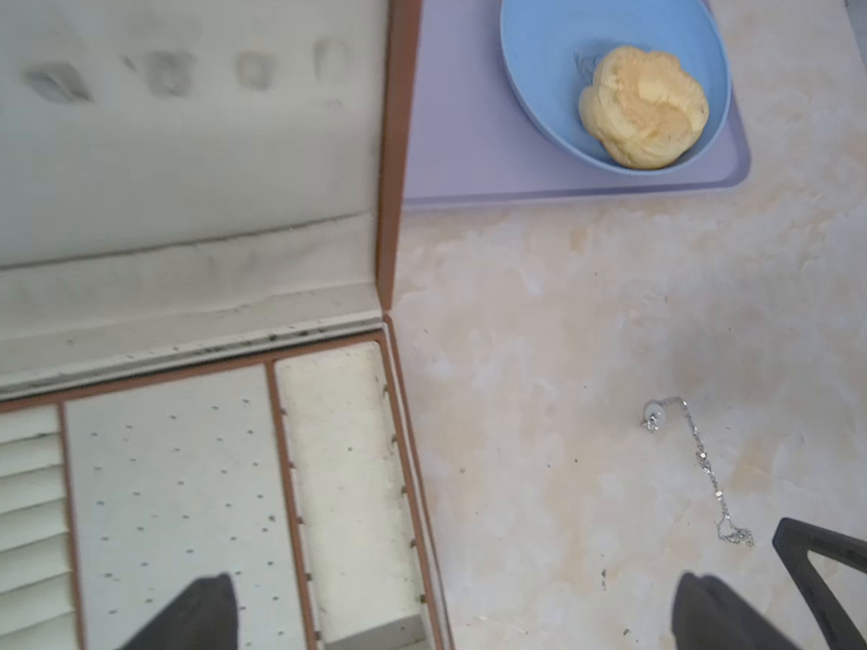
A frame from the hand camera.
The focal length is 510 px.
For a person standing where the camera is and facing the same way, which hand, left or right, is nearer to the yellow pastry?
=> right
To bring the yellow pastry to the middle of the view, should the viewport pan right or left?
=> right
